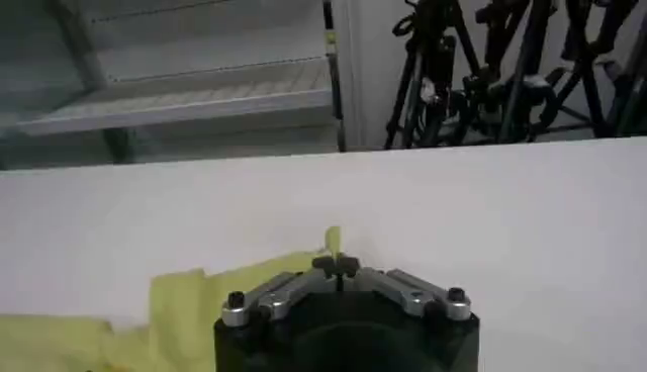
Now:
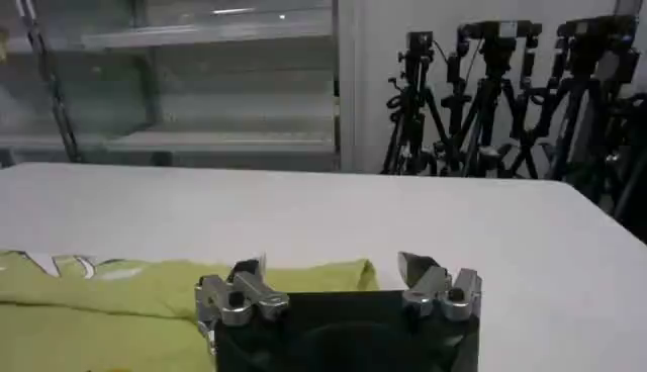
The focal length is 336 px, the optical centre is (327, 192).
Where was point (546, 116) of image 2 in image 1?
[611, 24]
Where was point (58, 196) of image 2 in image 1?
out of view
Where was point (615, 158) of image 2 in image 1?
out of view
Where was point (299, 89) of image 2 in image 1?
[275, 22]
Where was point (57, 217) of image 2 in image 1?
out of view
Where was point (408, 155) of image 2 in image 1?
[433, 97]
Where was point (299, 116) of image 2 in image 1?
[280, 60]
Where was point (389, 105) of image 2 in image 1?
[397, 32]
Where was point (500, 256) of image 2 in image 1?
out of view
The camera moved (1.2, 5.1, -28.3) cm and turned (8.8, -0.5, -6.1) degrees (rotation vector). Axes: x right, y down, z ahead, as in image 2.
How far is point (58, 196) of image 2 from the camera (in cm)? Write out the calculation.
Match in image 1: out of view, so can't triangulate
Depth by eye ≈ 60.4 cm
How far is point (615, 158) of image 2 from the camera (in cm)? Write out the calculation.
Match in image 1: out of view, so can't triangulate
Depth by eye ≈ 97.4 cm
